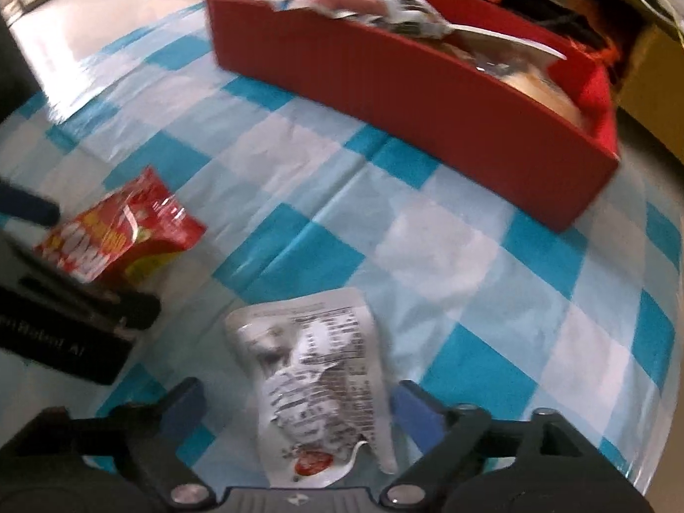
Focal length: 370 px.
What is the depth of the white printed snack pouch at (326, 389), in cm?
16.1
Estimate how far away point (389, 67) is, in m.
0.172
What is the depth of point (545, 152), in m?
0.149
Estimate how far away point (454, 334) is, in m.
0.165
